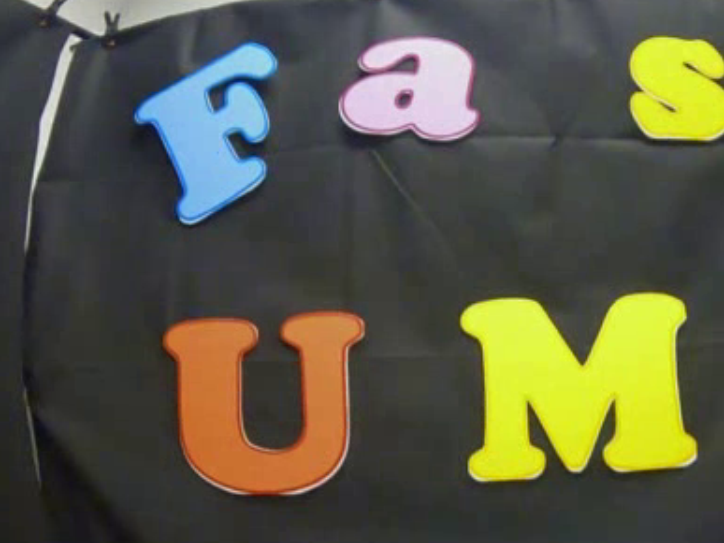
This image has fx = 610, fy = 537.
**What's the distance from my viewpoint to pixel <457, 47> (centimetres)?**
Approximately 92.5cm

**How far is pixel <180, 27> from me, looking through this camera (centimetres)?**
Approximately 101.8cm

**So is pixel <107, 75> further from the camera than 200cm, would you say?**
No

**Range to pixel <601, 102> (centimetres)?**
Approximately 86.4cm

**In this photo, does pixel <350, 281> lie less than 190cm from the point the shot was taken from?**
Yes

